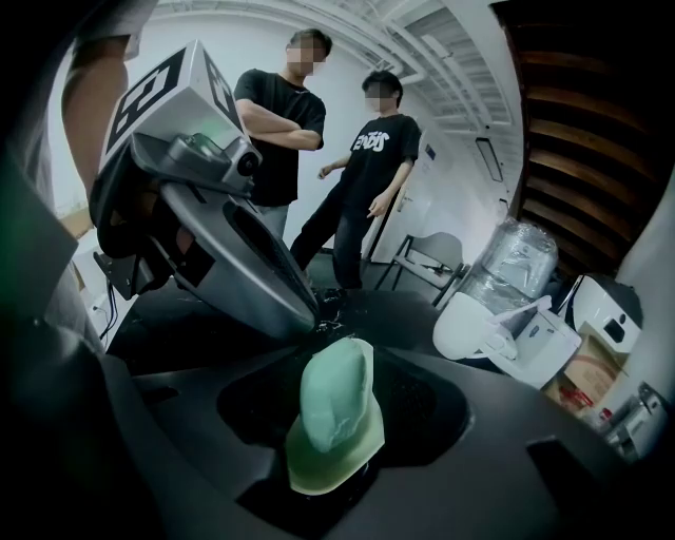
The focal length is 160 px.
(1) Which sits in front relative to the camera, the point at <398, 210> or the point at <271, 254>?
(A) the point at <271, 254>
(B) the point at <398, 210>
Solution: A
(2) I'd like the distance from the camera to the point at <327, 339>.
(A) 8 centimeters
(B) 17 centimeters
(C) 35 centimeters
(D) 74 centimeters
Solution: B
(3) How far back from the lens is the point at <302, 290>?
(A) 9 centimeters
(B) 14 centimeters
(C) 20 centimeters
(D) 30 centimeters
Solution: A
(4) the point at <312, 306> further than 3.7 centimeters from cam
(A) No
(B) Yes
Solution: B
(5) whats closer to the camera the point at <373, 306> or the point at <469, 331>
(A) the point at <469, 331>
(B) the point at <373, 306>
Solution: A
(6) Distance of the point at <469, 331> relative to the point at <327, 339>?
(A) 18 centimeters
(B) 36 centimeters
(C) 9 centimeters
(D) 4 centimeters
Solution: A
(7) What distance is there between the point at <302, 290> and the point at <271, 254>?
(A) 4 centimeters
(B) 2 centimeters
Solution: A
